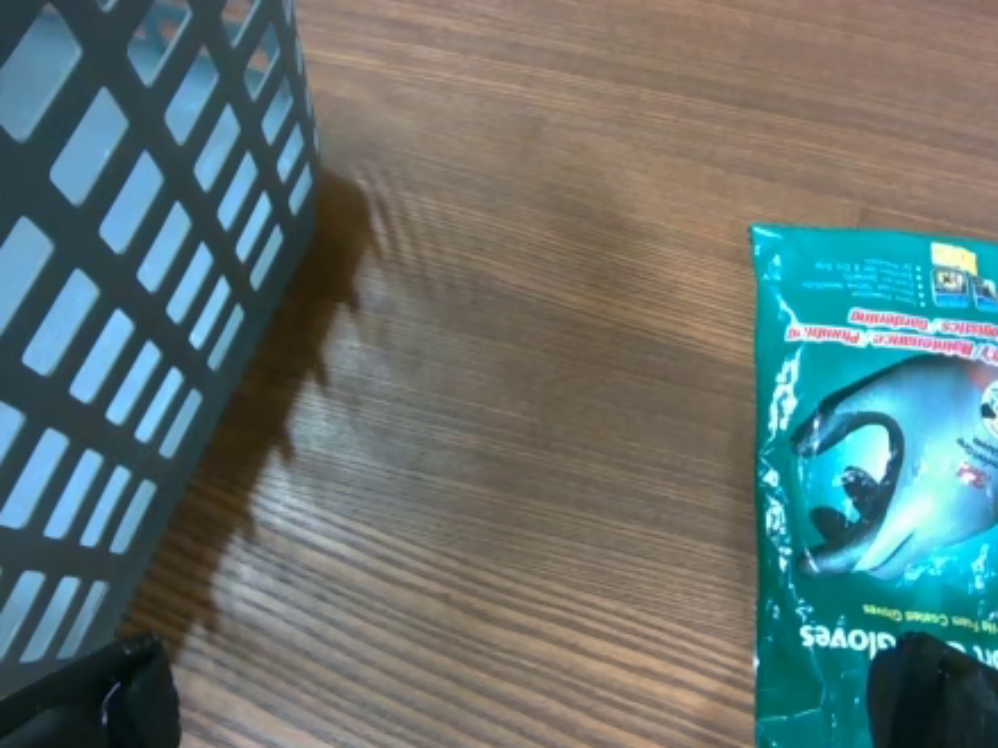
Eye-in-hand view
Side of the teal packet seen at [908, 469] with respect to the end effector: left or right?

right

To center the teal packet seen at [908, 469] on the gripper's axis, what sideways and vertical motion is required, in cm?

right 15.3 cm, down 8.1 cm

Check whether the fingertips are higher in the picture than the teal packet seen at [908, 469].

no

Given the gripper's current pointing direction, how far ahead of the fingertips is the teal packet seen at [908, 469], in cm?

18.9 cm

